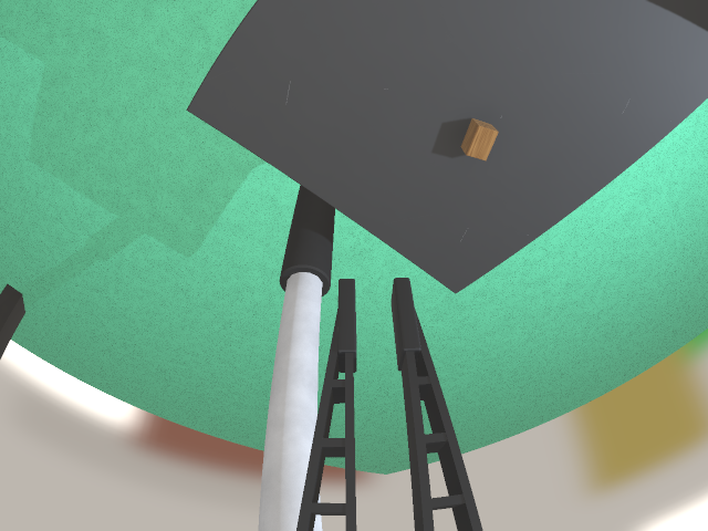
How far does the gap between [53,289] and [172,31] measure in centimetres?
213.5

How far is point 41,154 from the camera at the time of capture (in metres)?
1.147

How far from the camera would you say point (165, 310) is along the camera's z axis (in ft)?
6.492

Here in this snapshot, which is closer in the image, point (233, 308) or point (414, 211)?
point (414, 211)

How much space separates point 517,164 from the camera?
441 millimetres

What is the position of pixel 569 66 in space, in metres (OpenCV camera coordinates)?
(0.282, -0.261, 0.332)

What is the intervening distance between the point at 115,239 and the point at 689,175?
327.0 centimetres

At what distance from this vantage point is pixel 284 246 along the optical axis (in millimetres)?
1613

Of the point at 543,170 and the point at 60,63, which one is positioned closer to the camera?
the point at 543,170

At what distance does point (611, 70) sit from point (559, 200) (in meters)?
0.230

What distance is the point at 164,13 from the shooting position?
2.755 ft

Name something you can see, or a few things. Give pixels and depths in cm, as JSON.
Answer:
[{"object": "block", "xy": [479, 139], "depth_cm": 39.0}]

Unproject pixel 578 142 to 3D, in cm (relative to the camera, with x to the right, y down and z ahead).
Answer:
(33.2, -18.3, 40.7)

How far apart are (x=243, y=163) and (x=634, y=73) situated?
4.290 feet

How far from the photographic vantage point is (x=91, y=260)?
5.456ft

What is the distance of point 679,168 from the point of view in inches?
47.49

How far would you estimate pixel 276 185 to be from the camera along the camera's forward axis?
137.8 cm

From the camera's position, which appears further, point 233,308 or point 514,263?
point 233,308
